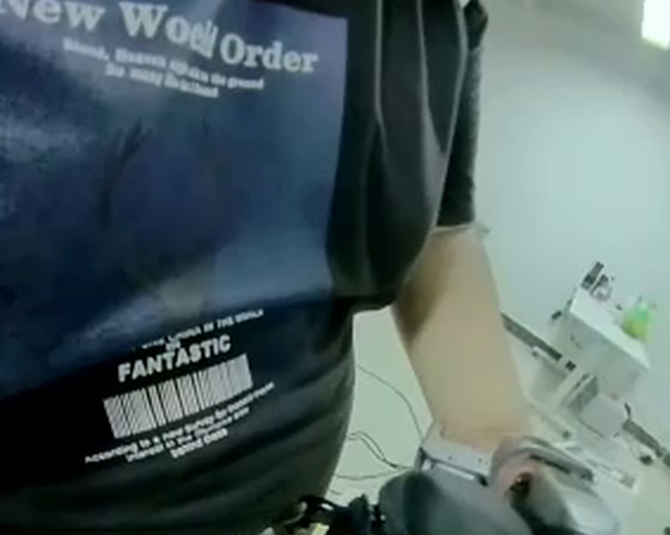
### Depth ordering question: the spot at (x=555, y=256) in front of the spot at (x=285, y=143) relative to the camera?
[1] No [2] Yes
1

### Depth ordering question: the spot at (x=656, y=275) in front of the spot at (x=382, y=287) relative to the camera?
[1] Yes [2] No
2

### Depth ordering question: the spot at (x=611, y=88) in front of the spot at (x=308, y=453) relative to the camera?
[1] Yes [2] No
2

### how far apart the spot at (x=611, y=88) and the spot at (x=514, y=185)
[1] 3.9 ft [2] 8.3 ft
1

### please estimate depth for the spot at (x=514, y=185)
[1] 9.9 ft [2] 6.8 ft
1

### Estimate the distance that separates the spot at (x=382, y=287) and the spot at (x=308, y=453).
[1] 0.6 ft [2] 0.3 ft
2

